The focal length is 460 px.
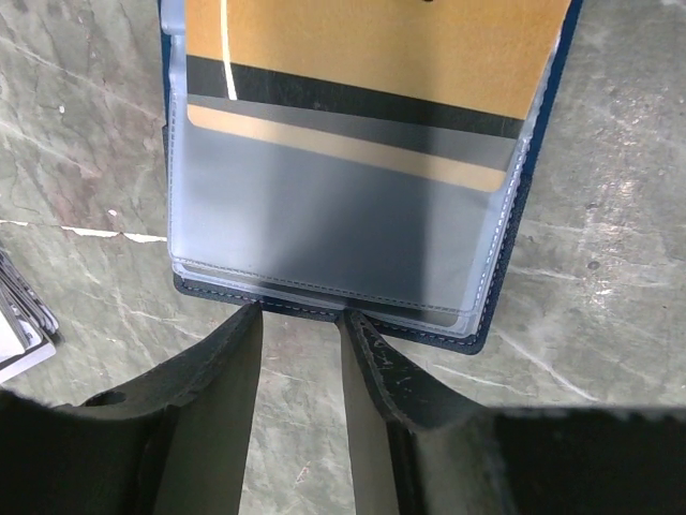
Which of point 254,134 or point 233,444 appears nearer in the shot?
point 233,444

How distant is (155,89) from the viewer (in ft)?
0.444

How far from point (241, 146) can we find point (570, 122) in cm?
8.3

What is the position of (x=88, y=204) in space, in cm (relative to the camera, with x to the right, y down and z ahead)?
(-9.0, -1.9, 15.9)

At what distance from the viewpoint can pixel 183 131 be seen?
0.403 ft

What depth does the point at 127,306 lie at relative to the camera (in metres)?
0.176

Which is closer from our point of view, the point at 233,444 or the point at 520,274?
the point at 233,444

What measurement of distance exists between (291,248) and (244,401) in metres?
0.044

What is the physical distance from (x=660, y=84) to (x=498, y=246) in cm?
5.1

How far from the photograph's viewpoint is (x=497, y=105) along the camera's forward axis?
107 millimetres

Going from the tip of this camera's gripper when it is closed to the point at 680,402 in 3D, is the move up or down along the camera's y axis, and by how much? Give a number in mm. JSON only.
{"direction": "down", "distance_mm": 25}

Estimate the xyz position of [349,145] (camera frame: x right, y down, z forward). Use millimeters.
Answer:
(2, -28, 117)

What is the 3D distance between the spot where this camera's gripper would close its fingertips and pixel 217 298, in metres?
0.028

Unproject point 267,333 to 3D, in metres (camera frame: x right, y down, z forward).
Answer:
(-0.027, 0.027, 0.166)

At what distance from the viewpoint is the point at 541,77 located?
0.107 metres

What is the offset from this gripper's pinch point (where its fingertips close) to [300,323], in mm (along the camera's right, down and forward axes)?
(-1, 4, 11)

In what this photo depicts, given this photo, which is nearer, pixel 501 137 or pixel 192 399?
pixel 192 399

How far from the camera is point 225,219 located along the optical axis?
0.132 m

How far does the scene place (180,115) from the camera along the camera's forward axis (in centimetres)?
12.1

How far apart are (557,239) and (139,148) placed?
128mm

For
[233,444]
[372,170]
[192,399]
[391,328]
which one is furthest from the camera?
[391,328]

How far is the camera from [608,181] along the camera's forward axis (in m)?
0.119

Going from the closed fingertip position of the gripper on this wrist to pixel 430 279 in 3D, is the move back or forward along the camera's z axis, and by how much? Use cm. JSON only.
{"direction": "back", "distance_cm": 1.9}

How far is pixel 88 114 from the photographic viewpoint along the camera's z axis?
0.473ft

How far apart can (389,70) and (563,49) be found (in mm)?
40

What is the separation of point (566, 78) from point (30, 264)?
0.196 m

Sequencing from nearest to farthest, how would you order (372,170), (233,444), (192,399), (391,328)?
(192,399) < (233,444) < (372,170) < (391,328)
